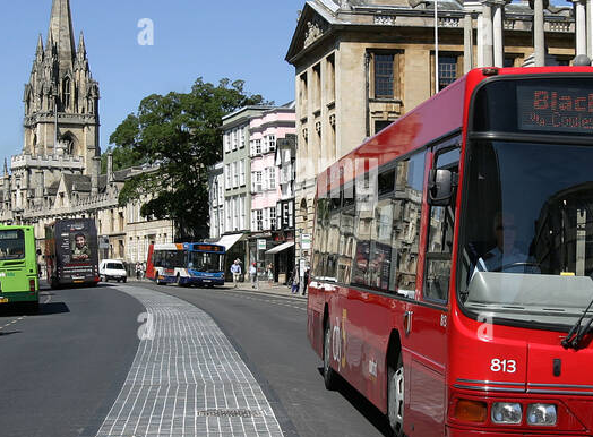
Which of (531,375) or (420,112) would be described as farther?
(420,112)

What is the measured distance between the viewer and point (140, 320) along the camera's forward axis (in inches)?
1313

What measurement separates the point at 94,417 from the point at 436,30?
49192 millimetres

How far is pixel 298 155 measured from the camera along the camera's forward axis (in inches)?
3019

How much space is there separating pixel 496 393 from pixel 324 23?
62.2 meters

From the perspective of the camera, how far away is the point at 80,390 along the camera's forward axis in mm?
16057

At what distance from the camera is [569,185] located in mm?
8042

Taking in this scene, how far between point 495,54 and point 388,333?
29.7 meters

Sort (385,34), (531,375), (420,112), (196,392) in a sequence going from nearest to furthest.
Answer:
(531,375)
(420,112)
(196,392)
(385,34)

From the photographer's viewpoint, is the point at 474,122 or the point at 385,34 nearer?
the point at 474,122

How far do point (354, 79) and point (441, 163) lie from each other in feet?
188

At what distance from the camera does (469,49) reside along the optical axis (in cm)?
4947

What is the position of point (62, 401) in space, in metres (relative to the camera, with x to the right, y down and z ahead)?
(-2.90, 2.27, 14.73)

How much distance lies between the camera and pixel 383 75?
2614 inches

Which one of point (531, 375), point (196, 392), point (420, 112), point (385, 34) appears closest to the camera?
point (531, 375)

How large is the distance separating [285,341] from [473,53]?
1473 inches

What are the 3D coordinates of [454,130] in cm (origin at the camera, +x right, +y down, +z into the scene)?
(118, -66, 884)

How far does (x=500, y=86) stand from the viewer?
27.3 feet

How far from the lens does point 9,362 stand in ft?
68.3

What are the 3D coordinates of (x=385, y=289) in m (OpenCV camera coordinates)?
(0.84, 0.67, 11.19)

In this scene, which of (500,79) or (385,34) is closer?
(500,79)

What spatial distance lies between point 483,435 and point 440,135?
2.67 metres

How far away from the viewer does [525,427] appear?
7677mm
